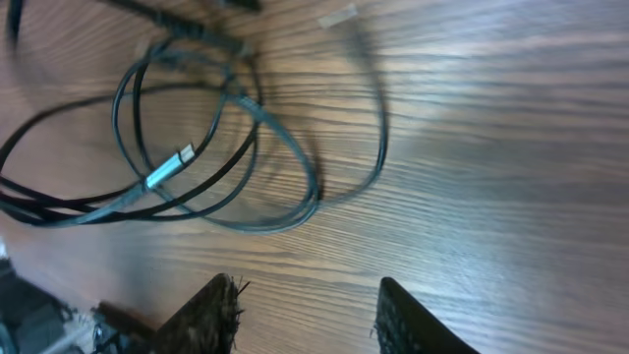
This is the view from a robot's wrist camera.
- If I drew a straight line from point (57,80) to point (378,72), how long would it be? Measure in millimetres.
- The segment joining point (57,80) and point (378,72) has a length of 403 mm.
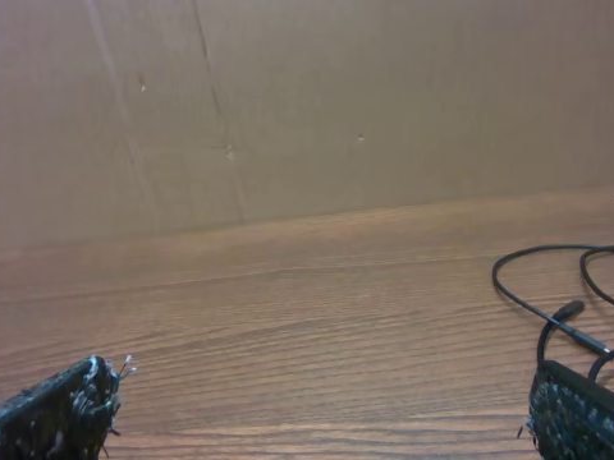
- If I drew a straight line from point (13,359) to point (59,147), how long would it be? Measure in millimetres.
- The segment joining point (13,359) and point (59,147) has a length of 336 mm.
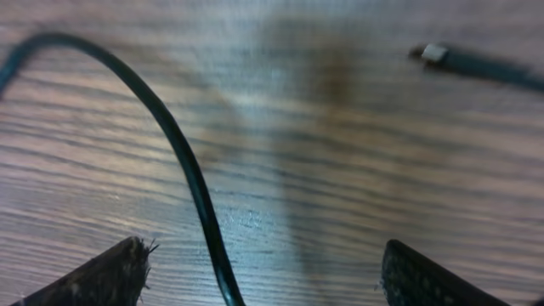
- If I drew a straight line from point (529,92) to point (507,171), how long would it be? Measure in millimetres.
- The segment joining point (529,92) and point (507,171) has a length of 30 mm.
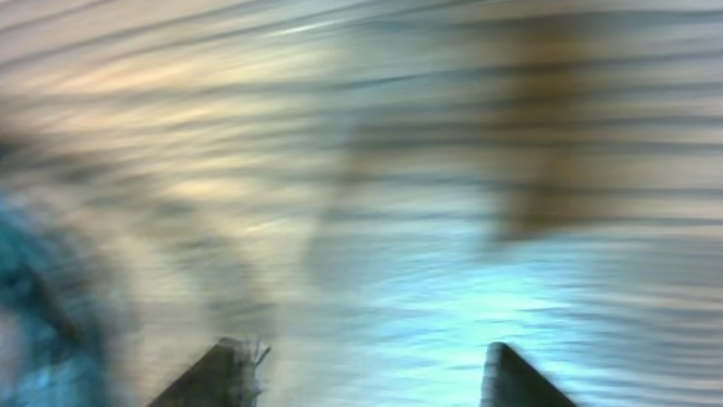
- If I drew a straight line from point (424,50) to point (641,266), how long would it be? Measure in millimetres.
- The segment joining point (424,50) and point (641,266) has a length of 69 mm.
